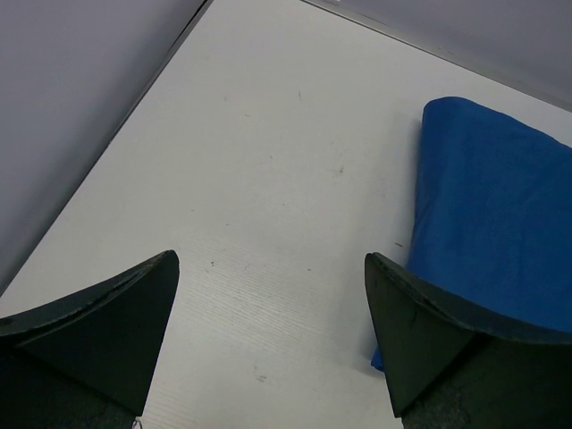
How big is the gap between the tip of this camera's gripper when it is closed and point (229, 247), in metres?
0.27

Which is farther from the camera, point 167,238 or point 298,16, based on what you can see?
point 298,16

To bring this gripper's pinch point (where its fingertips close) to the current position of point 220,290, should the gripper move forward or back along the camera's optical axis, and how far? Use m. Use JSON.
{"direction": "forward", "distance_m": 0.244}

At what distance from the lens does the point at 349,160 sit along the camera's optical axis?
47.9cm

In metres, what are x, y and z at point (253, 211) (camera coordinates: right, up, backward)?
(-0.038, 0.009, -0.434)

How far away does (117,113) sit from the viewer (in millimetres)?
481

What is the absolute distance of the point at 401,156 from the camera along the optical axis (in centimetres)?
49.3

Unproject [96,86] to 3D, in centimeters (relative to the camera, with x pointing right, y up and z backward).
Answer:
(-22.9, 16.2, -42.6)

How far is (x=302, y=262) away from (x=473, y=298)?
18.4 centimetres

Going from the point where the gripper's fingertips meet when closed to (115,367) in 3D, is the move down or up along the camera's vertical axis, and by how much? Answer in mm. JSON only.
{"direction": "down", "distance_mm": 24}

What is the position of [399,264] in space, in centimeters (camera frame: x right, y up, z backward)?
(14.3, -5.6, -43.3)

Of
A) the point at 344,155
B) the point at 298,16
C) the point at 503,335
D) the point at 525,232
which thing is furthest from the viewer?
the point at 298,16

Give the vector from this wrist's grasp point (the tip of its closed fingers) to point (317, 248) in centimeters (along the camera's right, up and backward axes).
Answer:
(4.6, -1.9, -27.7)

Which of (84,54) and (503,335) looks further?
(84,54)

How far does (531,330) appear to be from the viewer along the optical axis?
7.0 cm

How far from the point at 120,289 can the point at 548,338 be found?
0.329 ft

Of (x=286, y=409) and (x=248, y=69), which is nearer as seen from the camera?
(x=286, y=409)

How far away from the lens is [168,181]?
0.43 metres

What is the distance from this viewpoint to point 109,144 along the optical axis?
1.465ft

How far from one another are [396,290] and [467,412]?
43 millimetres

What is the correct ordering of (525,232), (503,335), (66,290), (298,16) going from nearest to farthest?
1. (503,335)
2. (66,290)
3. (525,232)
4. (298,16)

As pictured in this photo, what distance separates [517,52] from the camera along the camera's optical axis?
571 millimetres

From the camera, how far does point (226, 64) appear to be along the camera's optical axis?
20.27 inches

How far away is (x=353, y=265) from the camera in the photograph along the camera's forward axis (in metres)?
0.42

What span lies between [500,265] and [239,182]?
31.3 cm

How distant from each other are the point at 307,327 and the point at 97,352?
325 millimetres

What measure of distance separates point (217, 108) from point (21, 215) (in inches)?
10.58
